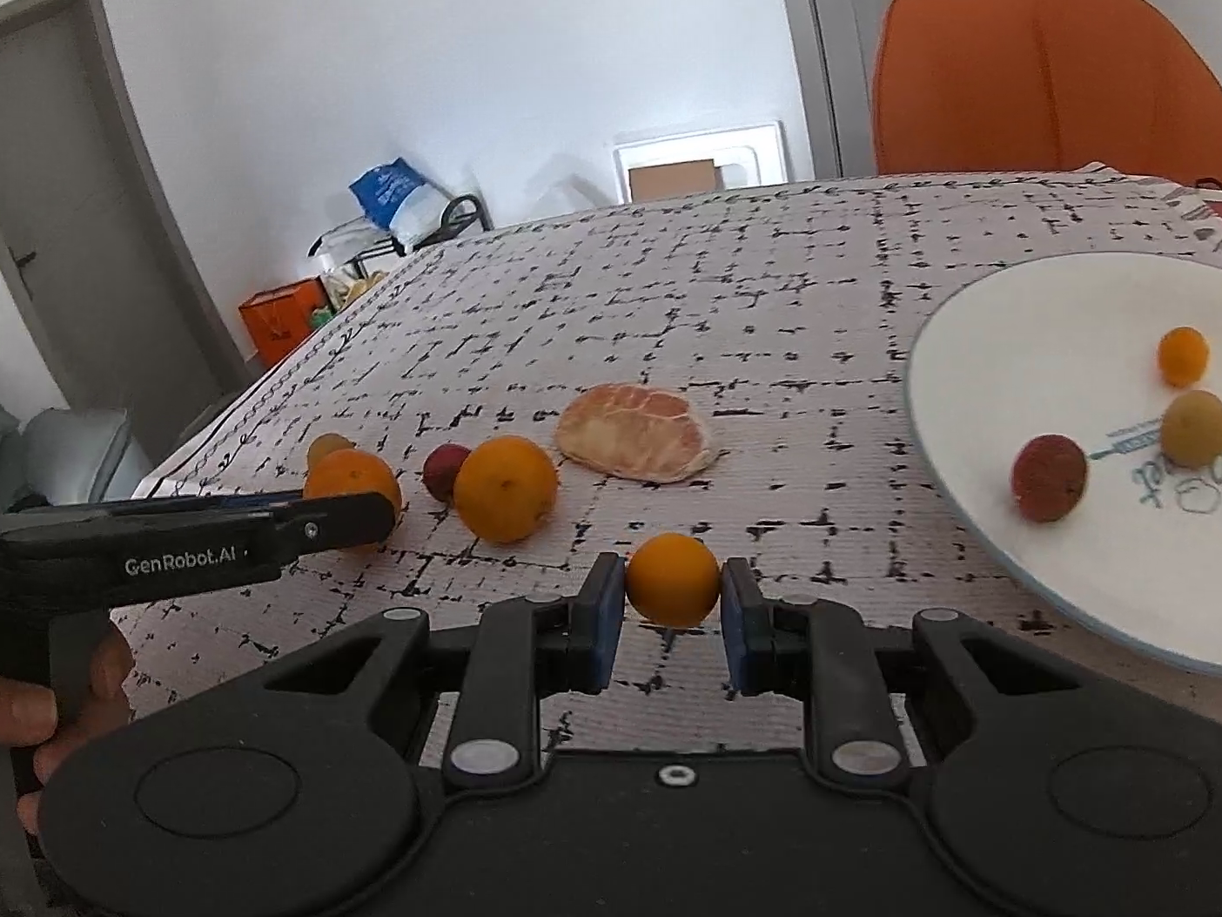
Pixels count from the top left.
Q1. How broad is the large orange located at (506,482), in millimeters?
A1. Something like 35 mm.

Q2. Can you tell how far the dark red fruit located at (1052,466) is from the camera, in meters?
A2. It's about 0.169 m away.

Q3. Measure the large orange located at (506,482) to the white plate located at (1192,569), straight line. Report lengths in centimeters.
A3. It comes to 22.7 cm.

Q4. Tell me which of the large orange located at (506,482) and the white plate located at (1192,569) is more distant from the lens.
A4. The large orange is further away.

